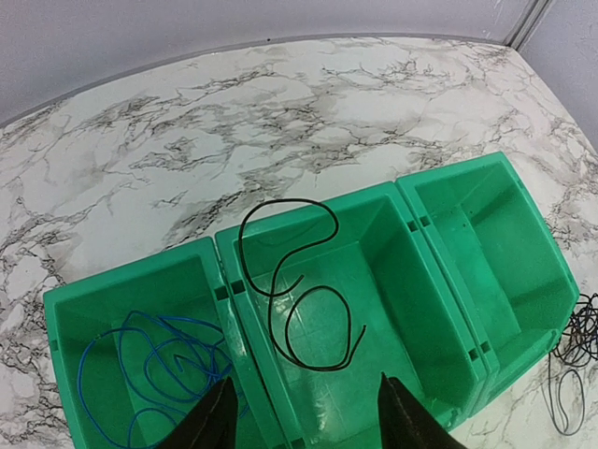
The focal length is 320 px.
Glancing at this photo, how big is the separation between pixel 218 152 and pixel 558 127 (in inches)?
20.76

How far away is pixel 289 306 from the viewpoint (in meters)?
0.239

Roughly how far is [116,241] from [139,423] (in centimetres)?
15.5

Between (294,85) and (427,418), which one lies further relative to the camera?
(294,85)

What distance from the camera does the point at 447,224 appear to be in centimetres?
28.4

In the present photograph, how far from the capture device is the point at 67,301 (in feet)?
0.495

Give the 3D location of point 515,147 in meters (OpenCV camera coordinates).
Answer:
(0.283, -0.112, 0.349)

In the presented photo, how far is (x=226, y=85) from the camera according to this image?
335 mm

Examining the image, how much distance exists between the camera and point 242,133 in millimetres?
307

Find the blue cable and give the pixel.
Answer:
(150,366)

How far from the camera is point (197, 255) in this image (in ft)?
0.556

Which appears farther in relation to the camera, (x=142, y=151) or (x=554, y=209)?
(x=554, y=209)

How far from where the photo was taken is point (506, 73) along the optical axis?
0.431 m

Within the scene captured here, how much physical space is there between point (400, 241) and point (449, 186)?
7.4 cm

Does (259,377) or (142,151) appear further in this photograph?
(142,151)

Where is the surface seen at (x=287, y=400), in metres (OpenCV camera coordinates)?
(-0.009, 0.085, 0.142)

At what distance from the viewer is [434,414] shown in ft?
0.588

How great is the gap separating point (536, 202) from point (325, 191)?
0.267 meters
